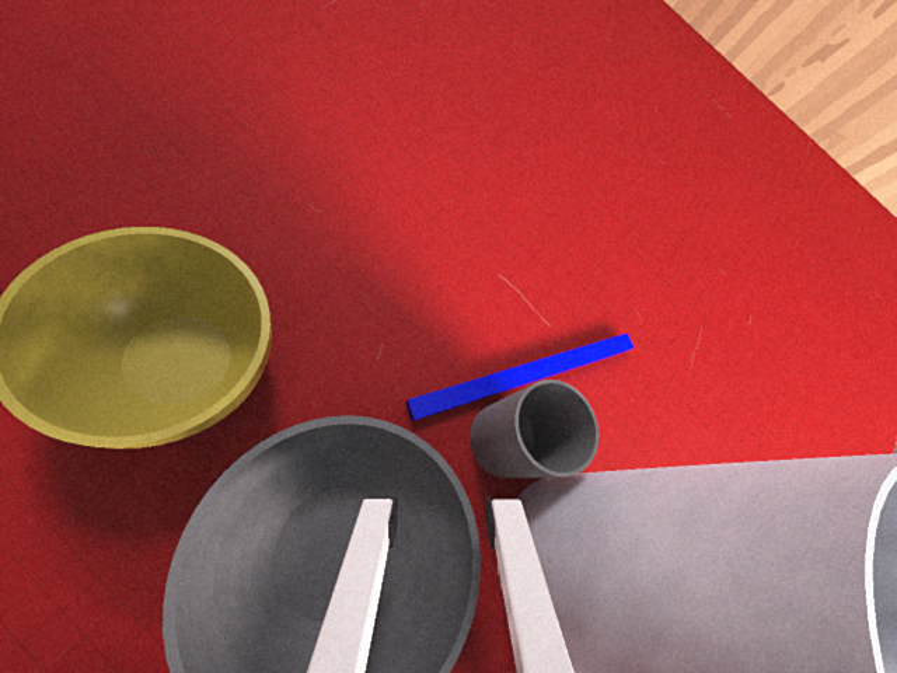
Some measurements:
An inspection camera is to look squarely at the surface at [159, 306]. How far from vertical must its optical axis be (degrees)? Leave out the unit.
42
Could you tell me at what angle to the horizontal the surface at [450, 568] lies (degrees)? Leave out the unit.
64
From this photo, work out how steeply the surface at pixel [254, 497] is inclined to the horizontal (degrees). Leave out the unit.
52
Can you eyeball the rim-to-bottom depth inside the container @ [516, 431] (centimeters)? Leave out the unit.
5.4
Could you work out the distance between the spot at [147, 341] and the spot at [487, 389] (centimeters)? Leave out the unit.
17.1
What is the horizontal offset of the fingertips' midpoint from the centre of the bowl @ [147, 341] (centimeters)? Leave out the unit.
13.2
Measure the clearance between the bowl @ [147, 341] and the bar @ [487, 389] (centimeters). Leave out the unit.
7.1
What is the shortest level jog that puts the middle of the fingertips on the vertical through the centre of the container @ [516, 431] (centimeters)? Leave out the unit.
6.2
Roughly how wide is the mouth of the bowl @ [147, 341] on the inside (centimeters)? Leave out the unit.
8.2
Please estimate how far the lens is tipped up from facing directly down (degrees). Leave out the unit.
27
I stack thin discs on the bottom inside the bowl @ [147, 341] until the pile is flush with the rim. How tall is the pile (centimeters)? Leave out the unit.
4.2
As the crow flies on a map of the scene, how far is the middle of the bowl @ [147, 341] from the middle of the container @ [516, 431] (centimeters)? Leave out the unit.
17.1
